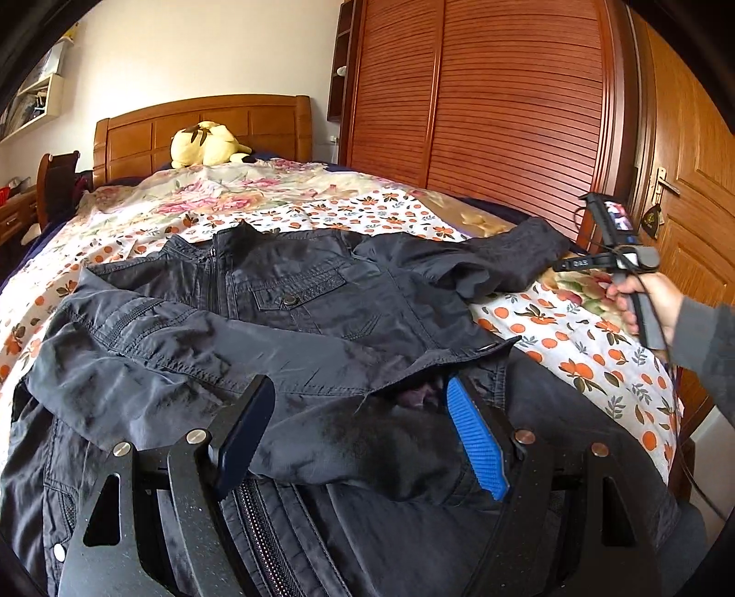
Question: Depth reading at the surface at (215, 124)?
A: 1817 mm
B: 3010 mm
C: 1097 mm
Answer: C: 1097 mm

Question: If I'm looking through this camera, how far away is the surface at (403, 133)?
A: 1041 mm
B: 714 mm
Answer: A: 1041 mm

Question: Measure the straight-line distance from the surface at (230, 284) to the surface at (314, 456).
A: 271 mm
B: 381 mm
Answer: A: 271 mm

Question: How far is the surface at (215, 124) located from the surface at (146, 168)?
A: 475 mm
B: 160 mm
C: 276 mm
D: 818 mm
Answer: A: 475 mm

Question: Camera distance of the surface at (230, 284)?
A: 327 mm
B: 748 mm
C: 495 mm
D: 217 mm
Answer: A: 327 mm

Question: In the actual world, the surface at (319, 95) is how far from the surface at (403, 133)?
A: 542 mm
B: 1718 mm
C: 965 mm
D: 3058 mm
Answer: C: 965 mm

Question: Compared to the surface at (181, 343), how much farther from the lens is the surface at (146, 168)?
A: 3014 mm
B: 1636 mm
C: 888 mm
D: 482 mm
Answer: C: 888 mm

